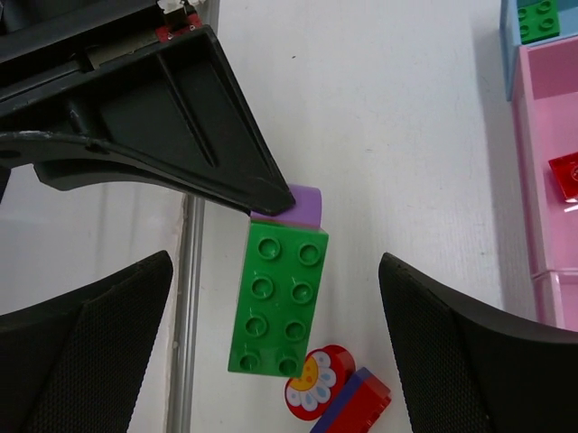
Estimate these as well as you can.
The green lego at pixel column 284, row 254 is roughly 1.2 in across.
